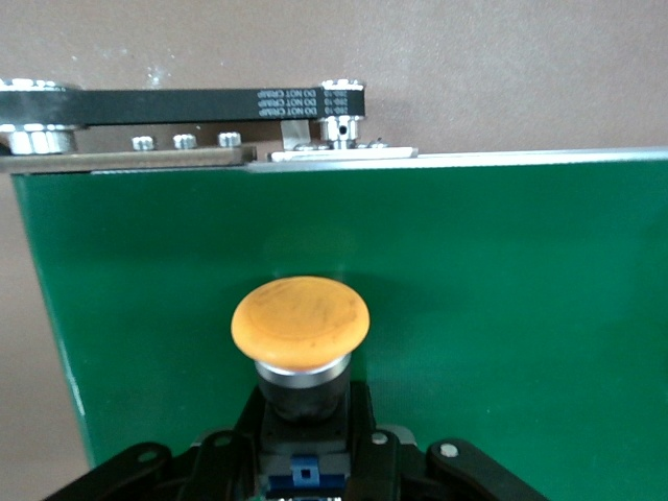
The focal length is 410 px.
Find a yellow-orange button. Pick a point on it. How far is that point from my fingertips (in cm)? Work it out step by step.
Where the fingertips would meet: pixel (311, 408), depth ~ 16.4 cm
Yellow-orange button: pixel (297, 323), depth ~ 11.6 cm
Ahead = object depth - fingertip depth = 11.6 - 16.4 = -4.8 cm
Right of the fingertips ~ -0.1 cm
Down from the fingertips ~ -4.3 cm
Total distance = sqrt(ahead**2 + right**2 + down**2) = sqrt((-4.8)**2 + (-0.1)**2 + (-4.3)**2) = 6.4 cm
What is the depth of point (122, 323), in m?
0.143
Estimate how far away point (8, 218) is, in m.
0.202
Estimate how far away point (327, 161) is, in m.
0.129
